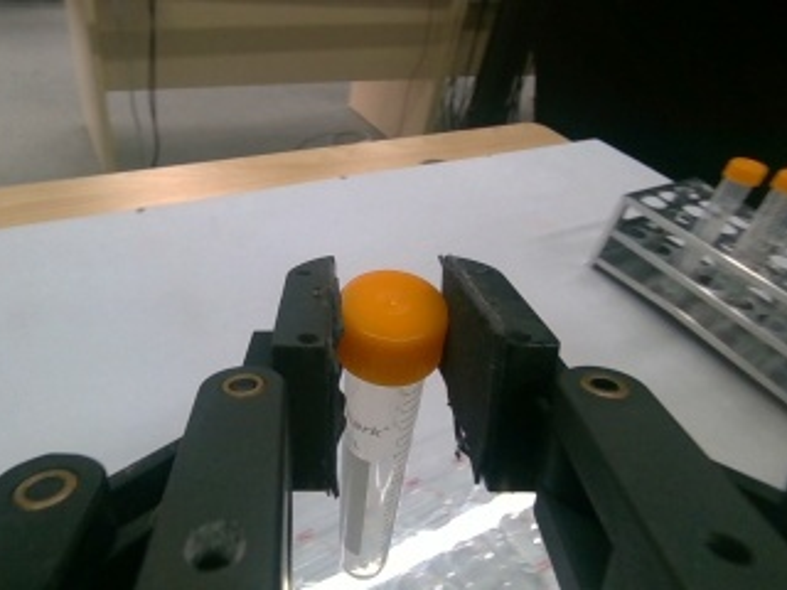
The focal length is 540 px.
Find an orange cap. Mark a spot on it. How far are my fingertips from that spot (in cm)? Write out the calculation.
Where the fingertips would meet: at (381, 304), depth: about 11.2 cm
Orange cap: at (394, 308), depth: about 9.8 cm
Ahead = object depth - fingertip depth = 9.8 - 11.2 = -1.4 cm
Right of the fingertips: about 0.1 cm
Down from the fingertips: about 0.0 cm
Total distance = sqrt(ahead^2 + right^2 + down^2) = sqrt((-1.4)^2 + 0.1^2 + 0.0^2) = 1.4 cm
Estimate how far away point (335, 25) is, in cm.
157.0
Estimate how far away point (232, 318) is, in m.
0.368
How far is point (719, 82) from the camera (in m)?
1.069
